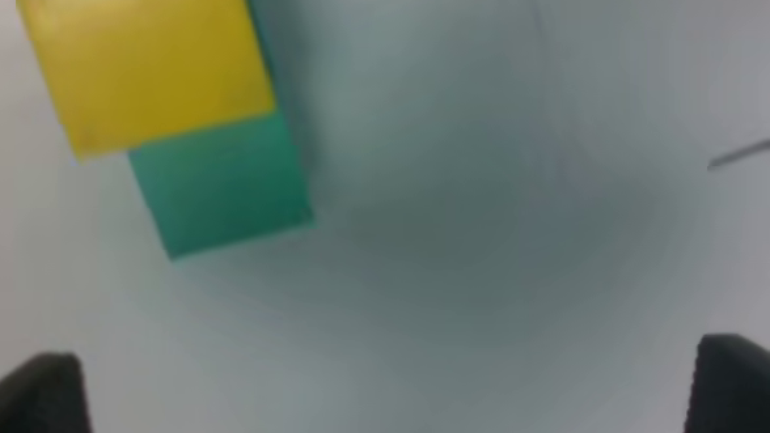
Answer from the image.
<question>Give the horizontal offset in the image from the fingertips to the yellow cube. Report lengths in cm. Digits only. Count left as positive.</question>
<answer>+4.9</answer>
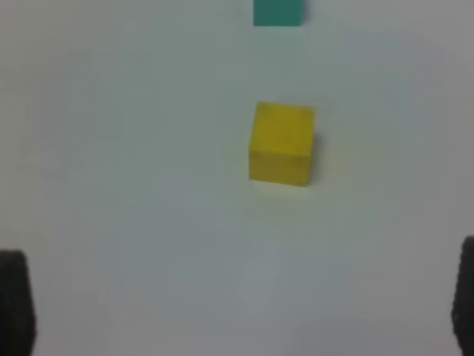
<question>Give the horizontal offset in the image from the fingertips to the yellow cube. Report lengths in cm. Digits only. Use signs: + is left.</question>
<answer>-3.9</answer>
